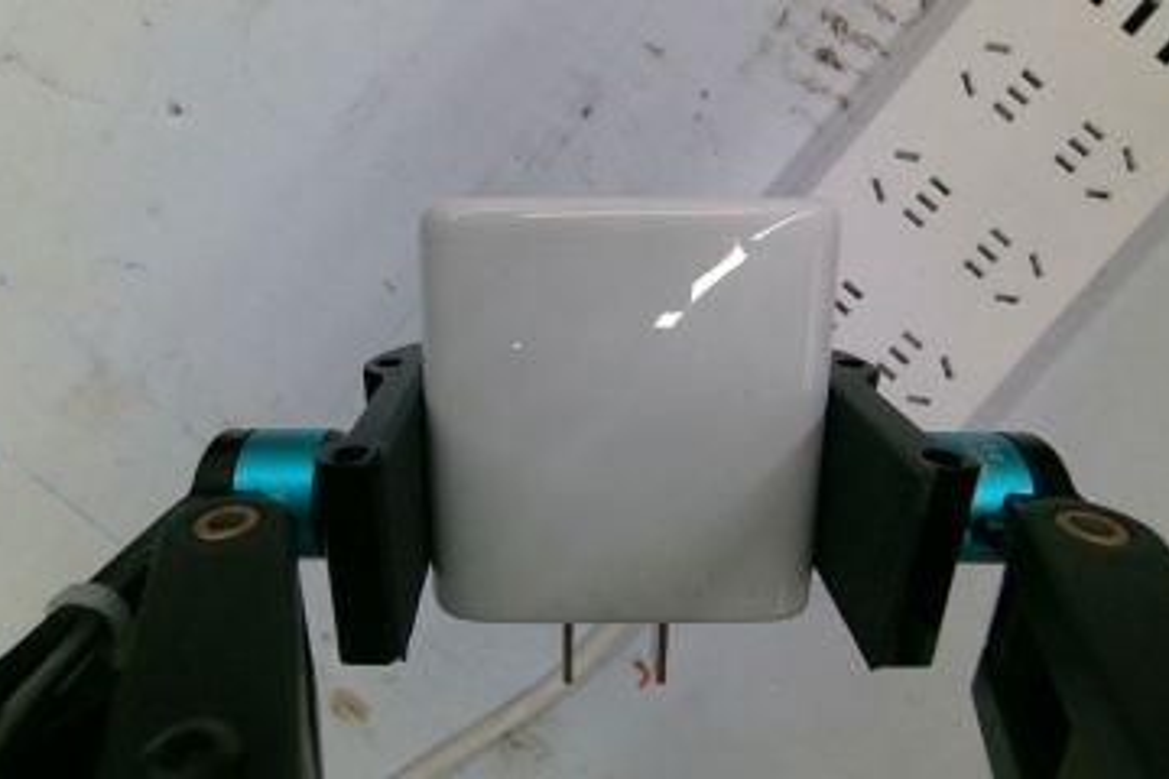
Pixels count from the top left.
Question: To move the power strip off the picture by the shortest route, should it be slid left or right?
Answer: right

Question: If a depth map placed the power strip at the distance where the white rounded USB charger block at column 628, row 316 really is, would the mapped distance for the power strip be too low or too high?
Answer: too low

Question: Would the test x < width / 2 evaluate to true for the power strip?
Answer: no

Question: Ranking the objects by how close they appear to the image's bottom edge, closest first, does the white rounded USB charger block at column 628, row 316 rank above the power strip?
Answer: yes

